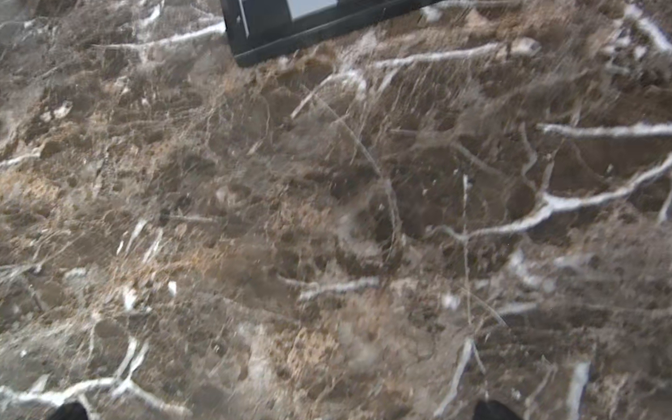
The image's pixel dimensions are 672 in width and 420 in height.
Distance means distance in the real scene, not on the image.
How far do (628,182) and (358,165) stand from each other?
152 millimetres

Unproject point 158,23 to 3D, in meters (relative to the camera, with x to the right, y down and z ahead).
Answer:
(-0.152, -0.148, 0.301)

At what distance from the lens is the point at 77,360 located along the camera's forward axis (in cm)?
22.3

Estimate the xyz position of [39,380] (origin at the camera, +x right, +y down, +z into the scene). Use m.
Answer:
(-0.191, 0.103, 0.220)

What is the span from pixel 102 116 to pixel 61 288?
0.13m

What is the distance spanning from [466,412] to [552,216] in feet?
0.37

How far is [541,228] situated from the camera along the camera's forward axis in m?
0.24

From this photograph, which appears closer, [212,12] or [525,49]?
[525,49]

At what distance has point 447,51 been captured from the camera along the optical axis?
279 millimetres

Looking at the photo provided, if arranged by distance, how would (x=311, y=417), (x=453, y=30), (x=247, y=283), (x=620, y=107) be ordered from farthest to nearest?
1. (x=453, y=30)
2. (x=620, y=107)
3. (x=247, y=283)
4. (x=311, y=417)

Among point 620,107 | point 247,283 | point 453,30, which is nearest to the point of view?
point 247,283

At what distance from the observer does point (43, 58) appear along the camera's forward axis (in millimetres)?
297

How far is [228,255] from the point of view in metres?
0.24

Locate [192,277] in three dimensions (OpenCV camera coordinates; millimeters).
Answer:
(-95, 41, 237)

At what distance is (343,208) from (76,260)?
7.43 inches

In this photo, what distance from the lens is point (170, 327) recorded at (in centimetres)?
22.8

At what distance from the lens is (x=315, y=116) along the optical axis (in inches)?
10.57

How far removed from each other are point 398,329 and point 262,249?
92 millimetres

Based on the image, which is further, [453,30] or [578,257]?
[453,30]

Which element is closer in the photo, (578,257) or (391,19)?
(578,257)

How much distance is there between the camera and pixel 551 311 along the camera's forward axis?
0.748ft

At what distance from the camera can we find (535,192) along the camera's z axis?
247 mm
